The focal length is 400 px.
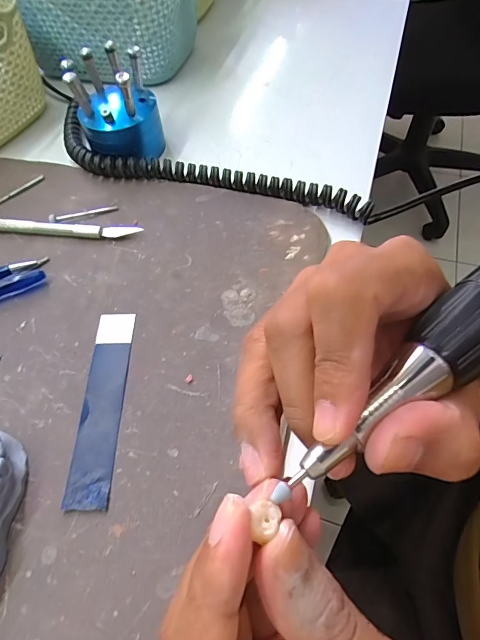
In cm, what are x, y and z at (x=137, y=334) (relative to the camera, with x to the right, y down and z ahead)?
(-5.9, 0.8, 22.8)

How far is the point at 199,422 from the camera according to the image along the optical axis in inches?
7.91

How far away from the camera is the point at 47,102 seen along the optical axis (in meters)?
0.352

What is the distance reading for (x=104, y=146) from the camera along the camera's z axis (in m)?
0.290

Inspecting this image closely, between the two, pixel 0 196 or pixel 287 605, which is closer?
pixel 287 605

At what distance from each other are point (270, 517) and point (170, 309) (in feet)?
0.477

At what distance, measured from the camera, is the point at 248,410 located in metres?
0.132

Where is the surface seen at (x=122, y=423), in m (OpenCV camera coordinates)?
(-0.059, 0.052, 0.202)

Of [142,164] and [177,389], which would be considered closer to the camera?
[177,389]

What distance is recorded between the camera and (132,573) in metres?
0.170

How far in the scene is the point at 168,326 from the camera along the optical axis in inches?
9.04

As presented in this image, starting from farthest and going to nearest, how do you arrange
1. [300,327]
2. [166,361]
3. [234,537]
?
[166,361]
[300,327]
[234,537]

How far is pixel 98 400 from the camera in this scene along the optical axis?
0.208m

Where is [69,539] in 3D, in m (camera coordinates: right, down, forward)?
(-0.075, 0.096, 0.176)

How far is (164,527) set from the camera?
0.178 metres

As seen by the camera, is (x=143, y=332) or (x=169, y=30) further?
(x=169, y=30)

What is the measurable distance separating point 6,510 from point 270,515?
132mm

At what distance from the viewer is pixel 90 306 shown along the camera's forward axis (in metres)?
0.239

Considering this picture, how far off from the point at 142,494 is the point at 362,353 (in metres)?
0.127

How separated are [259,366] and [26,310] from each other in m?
0.171

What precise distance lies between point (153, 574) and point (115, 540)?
0.071 ft

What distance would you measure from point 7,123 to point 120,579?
0.341 m

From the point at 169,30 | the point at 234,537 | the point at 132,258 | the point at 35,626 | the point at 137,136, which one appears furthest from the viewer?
the point at 169,30
